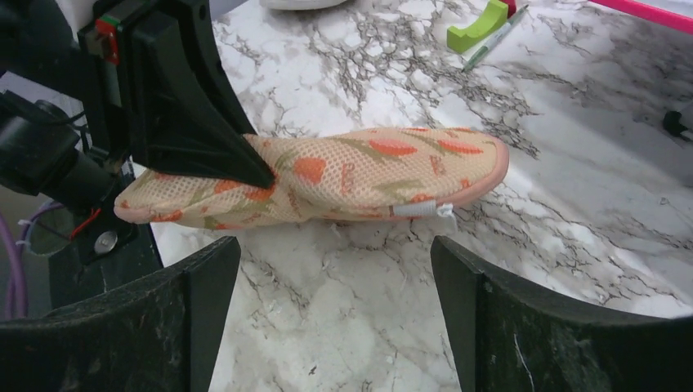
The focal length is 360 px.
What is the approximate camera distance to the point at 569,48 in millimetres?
399

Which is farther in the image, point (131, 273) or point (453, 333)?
point (131, 273)

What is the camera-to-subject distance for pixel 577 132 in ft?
1.13

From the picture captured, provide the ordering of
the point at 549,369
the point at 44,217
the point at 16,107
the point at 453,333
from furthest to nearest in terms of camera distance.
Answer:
1. the point at 44,217
2. the point at 16,107
3. the point at 453,333
4. the point at 549,369

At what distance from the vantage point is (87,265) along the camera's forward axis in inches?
15.83

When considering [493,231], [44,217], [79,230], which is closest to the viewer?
[493,231]

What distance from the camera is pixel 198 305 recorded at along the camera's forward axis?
0.11 metres

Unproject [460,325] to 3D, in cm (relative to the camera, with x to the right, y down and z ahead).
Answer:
(3.6, 4.1, 11.4)

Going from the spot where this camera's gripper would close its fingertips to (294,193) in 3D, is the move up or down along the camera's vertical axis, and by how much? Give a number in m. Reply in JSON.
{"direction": "up", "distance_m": 0.021}

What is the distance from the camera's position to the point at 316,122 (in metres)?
0.43

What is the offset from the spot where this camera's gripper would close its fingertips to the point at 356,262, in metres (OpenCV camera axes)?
(0.014, 0.042, 0.183)

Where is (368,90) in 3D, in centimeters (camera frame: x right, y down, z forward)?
(2.4, -13.5, 44.1)

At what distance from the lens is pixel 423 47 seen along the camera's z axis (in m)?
0.46

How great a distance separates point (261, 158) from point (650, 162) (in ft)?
1.11

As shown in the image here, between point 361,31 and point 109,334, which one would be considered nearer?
point 109,334

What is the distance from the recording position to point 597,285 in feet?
0.90

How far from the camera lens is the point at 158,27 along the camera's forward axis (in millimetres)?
159

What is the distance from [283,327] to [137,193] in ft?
0.55

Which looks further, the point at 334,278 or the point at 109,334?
the point at 334,278

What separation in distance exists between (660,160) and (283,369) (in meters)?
0.38

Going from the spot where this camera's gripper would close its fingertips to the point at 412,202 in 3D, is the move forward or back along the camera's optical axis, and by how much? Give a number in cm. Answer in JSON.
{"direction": "forward", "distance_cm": 3.9}

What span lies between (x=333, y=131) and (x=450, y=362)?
0.889 feet

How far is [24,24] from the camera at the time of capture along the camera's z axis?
6.52 inches

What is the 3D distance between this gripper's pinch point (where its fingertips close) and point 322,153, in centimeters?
7.2

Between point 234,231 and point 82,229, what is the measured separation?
0.677 feet

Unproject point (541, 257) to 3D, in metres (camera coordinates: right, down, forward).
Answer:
(0.161, 0.050, 0.295)

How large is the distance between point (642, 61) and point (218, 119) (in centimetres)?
42.9
